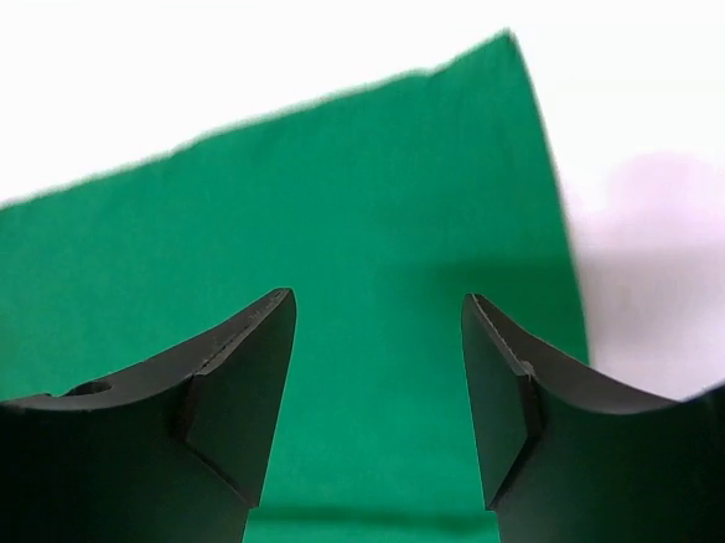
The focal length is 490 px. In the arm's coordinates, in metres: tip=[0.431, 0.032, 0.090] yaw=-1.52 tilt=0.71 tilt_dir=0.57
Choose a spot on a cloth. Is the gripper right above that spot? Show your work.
Cloth: at (372, 196)
Spot straight below the gripper: (448, 247)
Error right in the picture ≈ -0.036 m
Error up in the picture ≈ 0.020 m
Picture right, in the arm's axes = (cos(yaw), sin(yaw)) = (cos(-1.52), sin(-1.52)) = (0.051, -0.999)
Picture up, in the arm's axes = (-sin(yaw), cos(yaw)) = (0.999, 0.051)
Move = error right × picture right + error up × picture up = -0.036 × (0.051, -0.999) + 0.020 × (0.999, 0.051) = (0.018, 0.037) m
New position = tip + move = (0.431, 0.032) + (0.018, 0.037) = (0.449, 0.069) m
Distance to move = √(0.018² + 0.037²) = 0.041 m
Lined up (within 0.02 m)? 0.041 ≥ 0.02, so no
